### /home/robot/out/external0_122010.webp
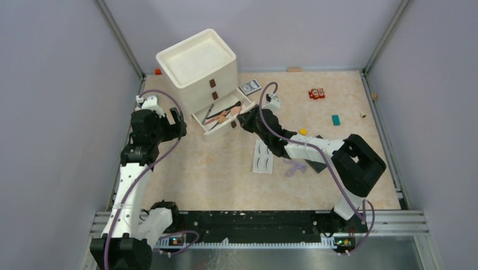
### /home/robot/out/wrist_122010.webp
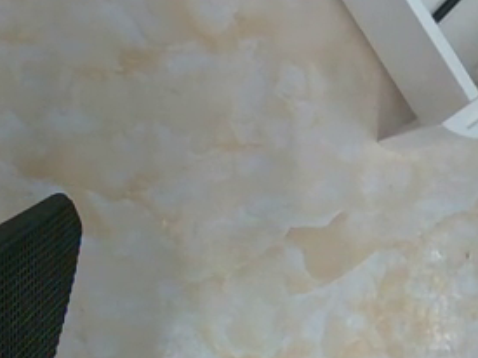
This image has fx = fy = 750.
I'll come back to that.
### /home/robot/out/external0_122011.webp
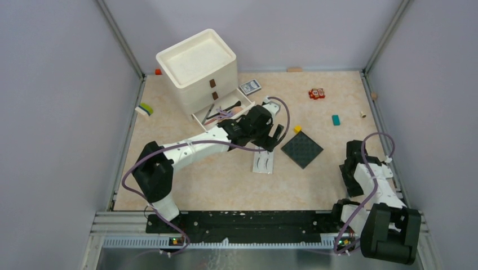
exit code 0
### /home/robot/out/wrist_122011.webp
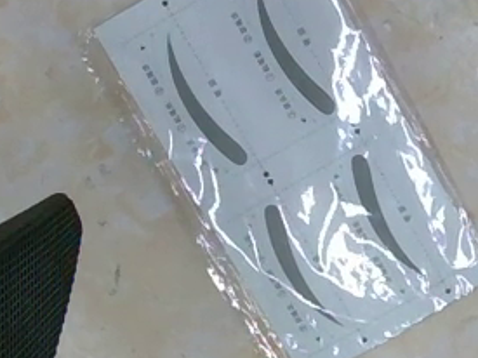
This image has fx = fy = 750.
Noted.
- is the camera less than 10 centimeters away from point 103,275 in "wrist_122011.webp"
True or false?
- false
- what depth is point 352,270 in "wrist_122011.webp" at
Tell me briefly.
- 27.9 centimeters from the camera.
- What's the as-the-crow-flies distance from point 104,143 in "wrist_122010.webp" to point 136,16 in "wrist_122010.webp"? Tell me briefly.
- About 5.9 centimeters, straight-line.
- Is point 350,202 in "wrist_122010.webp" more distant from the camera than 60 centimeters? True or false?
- false
